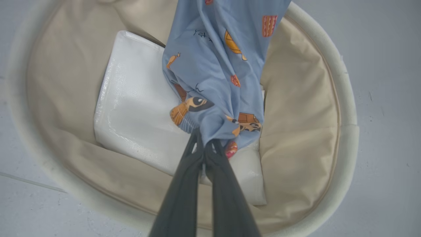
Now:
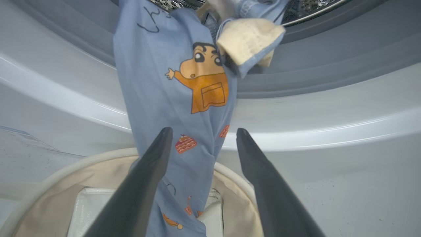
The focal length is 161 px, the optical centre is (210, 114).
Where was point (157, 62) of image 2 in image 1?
out of view
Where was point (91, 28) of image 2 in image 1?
out of view
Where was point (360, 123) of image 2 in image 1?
out of view
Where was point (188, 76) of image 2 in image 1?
out of view
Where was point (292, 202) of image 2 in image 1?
on the gripper
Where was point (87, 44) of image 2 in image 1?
out of view
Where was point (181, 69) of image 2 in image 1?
out of view
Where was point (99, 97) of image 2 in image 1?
out of view
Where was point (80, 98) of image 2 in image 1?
out of view
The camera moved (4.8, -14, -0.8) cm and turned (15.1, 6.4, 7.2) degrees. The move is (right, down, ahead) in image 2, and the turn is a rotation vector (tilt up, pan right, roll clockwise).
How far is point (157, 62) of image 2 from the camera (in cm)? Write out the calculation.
In image 1: out of view, so can't triangulate
Estimated depth ≈ 10.4 cm
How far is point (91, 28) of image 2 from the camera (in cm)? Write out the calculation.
In image 1: out of view, so can't triangulate
Estimated depth ≈ 11.0 cm
